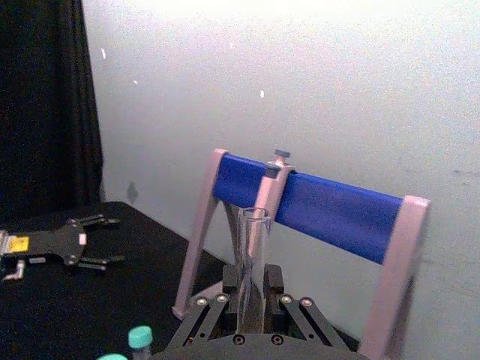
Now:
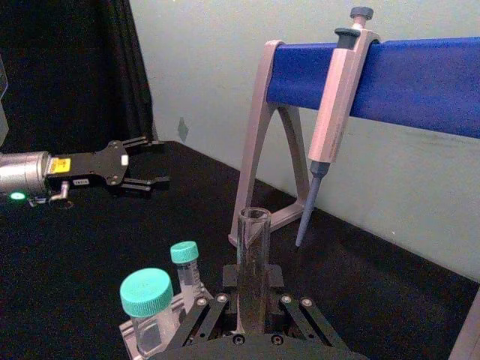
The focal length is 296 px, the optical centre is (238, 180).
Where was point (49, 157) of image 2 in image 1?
[6, 236]
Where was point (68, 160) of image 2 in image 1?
[26, 238]
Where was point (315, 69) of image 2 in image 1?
[251, 180]
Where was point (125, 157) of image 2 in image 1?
[83, 236]
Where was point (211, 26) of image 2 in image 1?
[167, 112]
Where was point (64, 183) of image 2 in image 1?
[21, 262]
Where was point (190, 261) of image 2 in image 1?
[144, 346]
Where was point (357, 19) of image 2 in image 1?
[279, 157]
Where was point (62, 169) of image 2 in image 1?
[20, 248]
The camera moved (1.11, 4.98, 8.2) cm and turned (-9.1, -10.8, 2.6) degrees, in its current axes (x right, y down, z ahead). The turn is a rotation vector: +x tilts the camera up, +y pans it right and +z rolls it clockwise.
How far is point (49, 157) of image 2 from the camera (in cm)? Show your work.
In image 1: (6, 236)
Lens distortion: small
With the camera's turn undone = (6, 236) rotated by (9.1, 10.8, -2.6) degrees = (90, 193)
Shift in x = 90 − 49 = 41 px
Pixels from centre = 90 − 238 = -148 px
Depth = (focal length × move right − pixels from centre × move ahead) ÷ shift = (296 × 1.11 − (-148) × 8.2) ÷ 41 = (328.56 − (-1213.6)) ÷ 41 = 1542.16 ÷ 41 = 37.6 cm
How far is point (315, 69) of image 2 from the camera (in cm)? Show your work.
In image 1: (251, 180)
Lens distortion: small
With the camera's turn undone = (251, 180) rotated by (9.1, 10.8, -2.6) degrees = (308, 130)
Shift in y = 130 − 69 = 61 px
Pixels from centre = 130 − 180 = -50 px
Depth = (focal length × move down − pixels from centre × move ahead) ÷ shift = (296 × 4.98 − (-50) × 8.2) ÷ 61 = (1474.08 − (-410)) ÷ 61 = 1884.08 ÷ 61 = 30.9 cm
